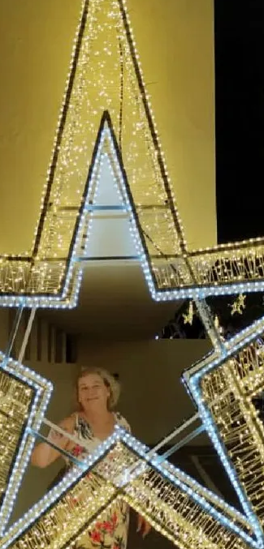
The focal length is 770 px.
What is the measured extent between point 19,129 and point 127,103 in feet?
2.31

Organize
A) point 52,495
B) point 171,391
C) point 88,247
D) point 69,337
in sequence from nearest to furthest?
point 52,495, point 88,247, point 69,337, point 171,391

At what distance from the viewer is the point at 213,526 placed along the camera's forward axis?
2.95 meters

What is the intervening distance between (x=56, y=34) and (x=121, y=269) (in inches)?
50.8

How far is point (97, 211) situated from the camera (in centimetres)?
341

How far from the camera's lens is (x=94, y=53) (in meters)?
3.36

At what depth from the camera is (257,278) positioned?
9.46 ft

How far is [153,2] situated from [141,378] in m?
9.86

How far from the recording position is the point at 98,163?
2.96 metres

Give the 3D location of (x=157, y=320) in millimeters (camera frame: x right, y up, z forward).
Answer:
(252, -450, 7492)

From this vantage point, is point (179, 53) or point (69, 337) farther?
point (69, 337)

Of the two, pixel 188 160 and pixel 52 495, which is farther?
pixel 188 160

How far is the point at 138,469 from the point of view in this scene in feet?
9.46

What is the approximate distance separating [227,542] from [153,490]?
0.35 metres

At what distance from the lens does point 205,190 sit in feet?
13.2

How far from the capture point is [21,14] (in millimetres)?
4001

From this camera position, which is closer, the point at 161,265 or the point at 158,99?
the point at 161,265

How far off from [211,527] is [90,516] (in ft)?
1.55

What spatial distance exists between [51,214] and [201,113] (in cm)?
130

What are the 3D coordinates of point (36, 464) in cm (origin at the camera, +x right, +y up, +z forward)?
(-43, -87, 354)

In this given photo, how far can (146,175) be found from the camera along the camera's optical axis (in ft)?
11.3

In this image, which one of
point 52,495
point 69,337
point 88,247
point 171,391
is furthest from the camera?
point 171,391

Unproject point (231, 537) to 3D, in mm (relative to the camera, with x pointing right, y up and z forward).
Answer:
(381, -1005, 2940)
